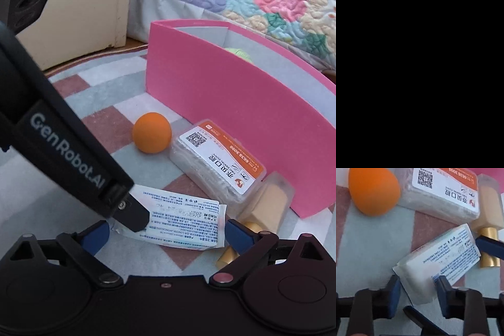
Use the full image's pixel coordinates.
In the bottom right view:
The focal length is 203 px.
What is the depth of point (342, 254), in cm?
15.1
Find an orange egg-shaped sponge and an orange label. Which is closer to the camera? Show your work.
Orange egg-shaped sponge: pixel (373, 191), depth ≈ 14.6 cm
Orange label: pixel (439, 188), depth ≈ 17.9 cm
Compare the depths: 14.6 < 17.9
Closer: orange egg-shaped sponge
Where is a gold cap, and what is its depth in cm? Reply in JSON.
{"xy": [489, 233], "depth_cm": 21.3}
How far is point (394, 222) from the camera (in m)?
0.183
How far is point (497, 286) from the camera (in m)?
0.237
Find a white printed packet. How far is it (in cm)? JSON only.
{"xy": [442, 261], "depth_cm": 16.9}
